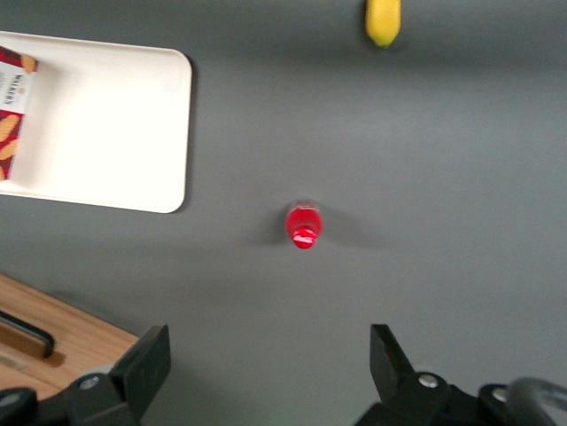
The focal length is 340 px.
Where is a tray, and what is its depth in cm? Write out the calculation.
Location: (104, 128)
Endpoints: (26, 116), (187, 133)
Size in pixels = √((187 - 26)² + (133 - 116)²) = 162 px
True size ≈ 27.8 cm
Distance = focal length · true size / size in pixels = 340 · 27.8 / 162 = 58.3 cm
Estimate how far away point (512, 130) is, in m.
0.554
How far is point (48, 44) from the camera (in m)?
0.555
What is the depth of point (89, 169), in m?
0.582
